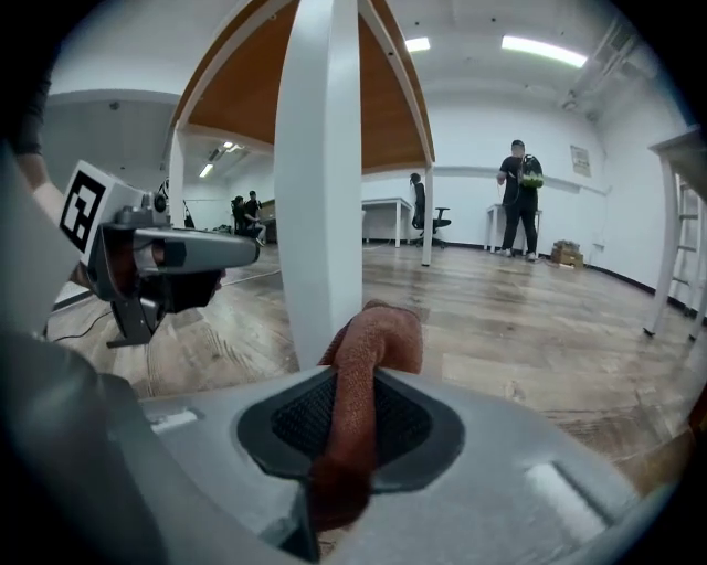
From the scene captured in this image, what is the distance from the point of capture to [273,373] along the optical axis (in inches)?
9.66

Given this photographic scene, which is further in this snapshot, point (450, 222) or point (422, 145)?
point (450, 222)

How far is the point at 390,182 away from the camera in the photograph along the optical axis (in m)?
2.96

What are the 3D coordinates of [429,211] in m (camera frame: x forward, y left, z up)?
(0.999, -0.484, 0.487)

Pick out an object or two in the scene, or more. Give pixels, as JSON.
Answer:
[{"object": "person", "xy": [517, 199]}]

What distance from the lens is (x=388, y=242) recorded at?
3.42m

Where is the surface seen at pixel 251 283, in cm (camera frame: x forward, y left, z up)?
(74.5, 51.6, 0.8)

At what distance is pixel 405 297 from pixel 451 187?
3.04m

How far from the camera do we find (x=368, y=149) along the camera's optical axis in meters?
0.82

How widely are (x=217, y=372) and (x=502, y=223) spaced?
11.643ft

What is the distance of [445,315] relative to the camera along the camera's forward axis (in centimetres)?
43.2

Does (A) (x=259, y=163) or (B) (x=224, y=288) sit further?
(A) (x=259, y=163)

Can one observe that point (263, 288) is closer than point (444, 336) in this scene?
No

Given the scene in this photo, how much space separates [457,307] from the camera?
0.47 meters

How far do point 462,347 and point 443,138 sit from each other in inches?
140.28

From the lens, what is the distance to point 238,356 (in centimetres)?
27.4

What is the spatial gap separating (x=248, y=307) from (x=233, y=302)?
3.59 inches

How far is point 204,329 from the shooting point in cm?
35.2
